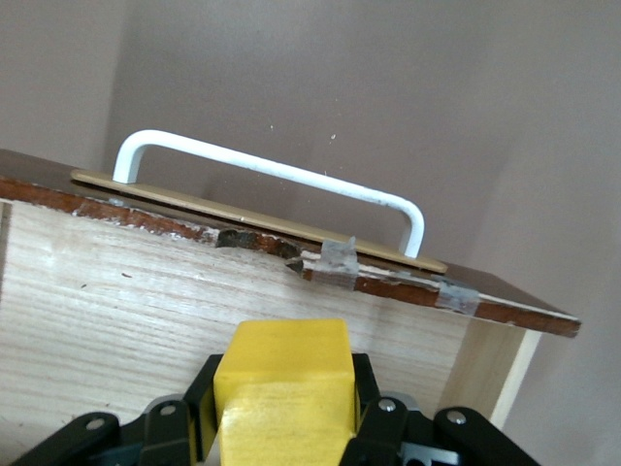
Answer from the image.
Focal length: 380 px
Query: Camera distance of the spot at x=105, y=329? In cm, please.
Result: Somewhere near 23.7 centimeters.
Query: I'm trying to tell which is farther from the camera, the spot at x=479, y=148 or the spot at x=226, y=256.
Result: The spot at x=479, y=148 is further away.
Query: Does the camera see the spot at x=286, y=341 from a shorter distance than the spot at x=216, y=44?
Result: Yes.
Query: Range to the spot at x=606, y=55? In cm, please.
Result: About 32.8 centimeters from the camera.
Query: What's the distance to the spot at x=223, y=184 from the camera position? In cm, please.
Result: 33.4 centimeters from the camera.
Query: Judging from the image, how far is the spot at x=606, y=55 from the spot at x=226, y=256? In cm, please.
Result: Roughly 36.9 centimeters.
